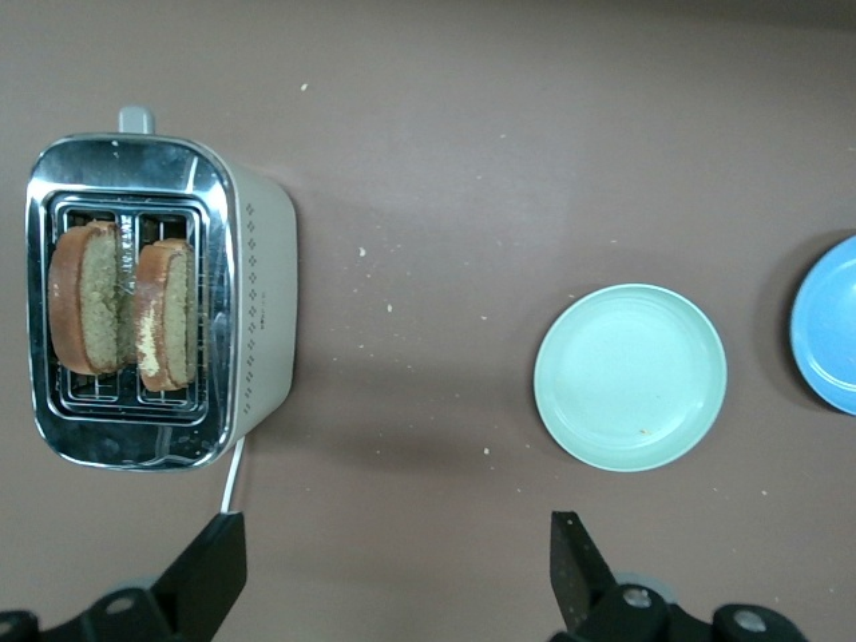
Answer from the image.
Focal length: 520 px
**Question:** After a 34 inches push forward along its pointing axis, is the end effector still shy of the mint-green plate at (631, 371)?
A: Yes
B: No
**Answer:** B

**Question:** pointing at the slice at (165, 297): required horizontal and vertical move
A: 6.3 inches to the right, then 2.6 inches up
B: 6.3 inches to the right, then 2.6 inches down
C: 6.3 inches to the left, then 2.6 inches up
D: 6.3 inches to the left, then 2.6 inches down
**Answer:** C

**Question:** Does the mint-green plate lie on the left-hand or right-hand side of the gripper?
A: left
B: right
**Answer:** B

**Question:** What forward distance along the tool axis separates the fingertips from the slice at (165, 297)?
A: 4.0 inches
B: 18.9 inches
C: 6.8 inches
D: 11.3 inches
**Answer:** C

